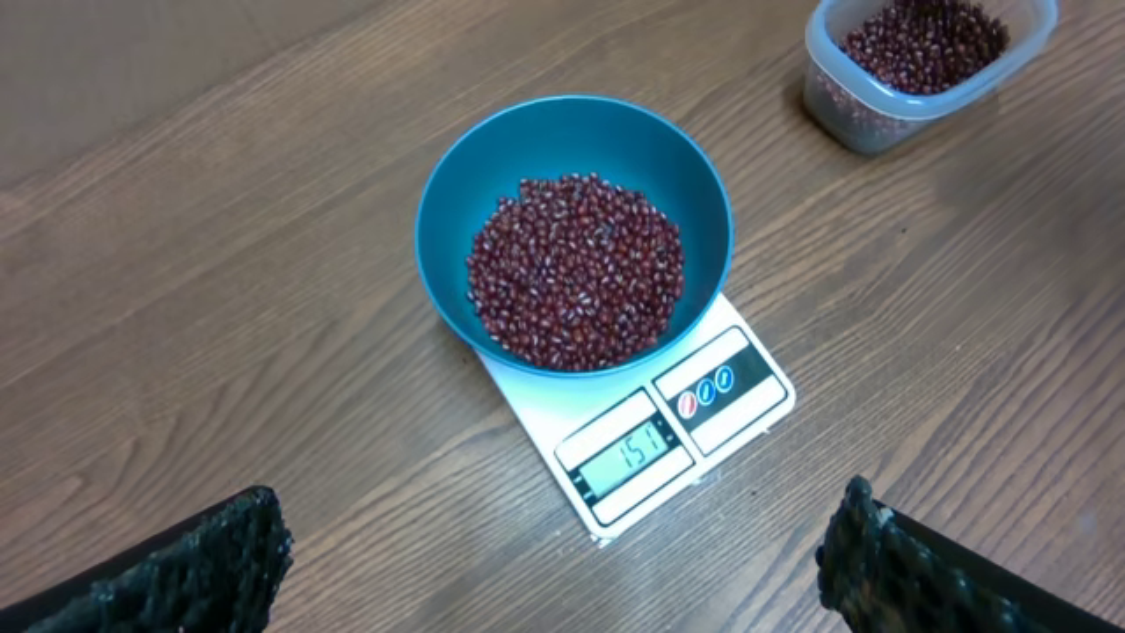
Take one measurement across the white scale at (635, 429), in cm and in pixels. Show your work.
Physical span ≈ 15.2 cm
Opposite edges: (540, 452), (744, 321)
Span in pixels = √((744 - 540)² + (452 - 321)²) = 242 px
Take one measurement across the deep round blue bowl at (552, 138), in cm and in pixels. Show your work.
Physical span ≈ 16.4 cm
Opposite edges: (510, 108), (638, 363)
Span in pixels = √((638 - 510)² + (363 - 108)²) = 285 px
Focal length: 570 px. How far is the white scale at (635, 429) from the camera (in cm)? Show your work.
Distance = focal length × physical span / span in pixels = 570 × 15.2 / 242 = 35.8 cm
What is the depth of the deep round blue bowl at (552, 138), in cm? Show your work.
Distance = focal length × physical span / span in pixels = 570 × 16.4 / 285 = 32.8 cm
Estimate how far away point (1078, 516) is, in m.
0.336
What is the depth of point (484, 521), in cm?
34.5
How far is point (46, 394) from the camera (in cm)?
38.5
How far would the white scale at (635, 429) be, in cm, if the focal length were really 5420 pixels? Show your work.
Distance = focal length × physical span / span in pixels = 5420 × 15.2 / 242 = 340.4 cm
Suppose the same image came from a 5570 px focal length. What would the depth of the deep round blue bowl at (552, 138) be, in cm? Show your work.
Distance = focal length × physical span / span in pixels = 5570 × 16.4 / 285 = 320.5 cm
